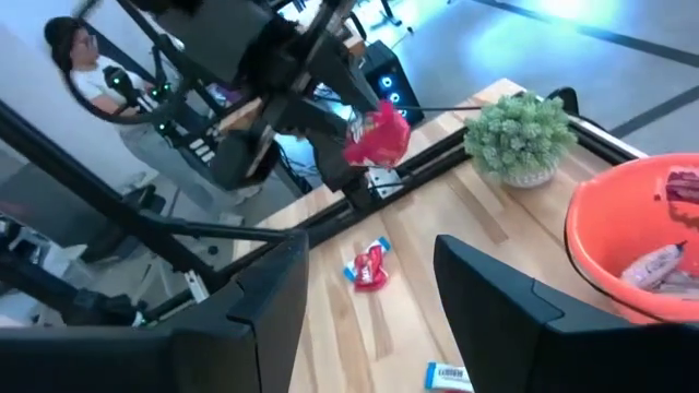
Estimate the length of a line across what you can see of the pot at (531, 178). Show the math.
Real span ≈ 6.7 cm
Edge pixels: (509, 184), (555, 172)
Span in pixels = √((555 - 509)² + (184 - 172)²) = 48 px
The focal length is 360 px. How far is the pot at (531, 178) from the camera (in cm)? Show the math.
Distance from the camera = focal length · real span / span in pixels = 360 · 6.7 / 48 = 50.2 cm
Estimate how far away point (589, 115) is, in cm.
172.8
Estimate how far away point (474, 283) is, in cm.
8.0
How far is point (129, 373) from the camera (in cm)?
3.6
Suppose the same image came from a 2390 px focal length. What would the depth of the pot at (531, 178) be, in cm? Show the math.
Distance from the camera = focal length · real span / span in pixels = 2390 · 6.7 / 48 = 333.6 cm
